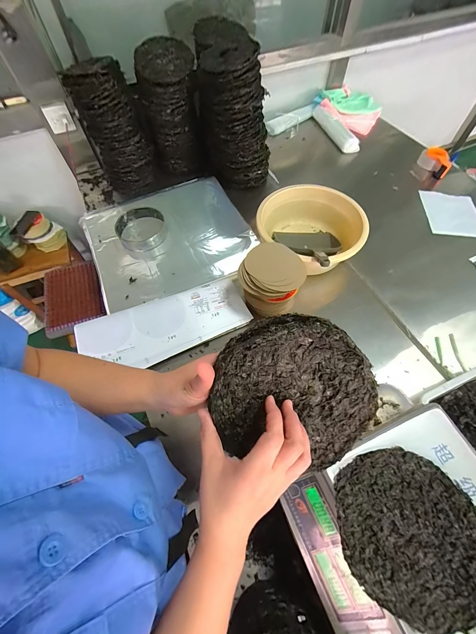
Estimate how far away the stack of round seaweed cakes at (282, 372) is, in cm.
31.7
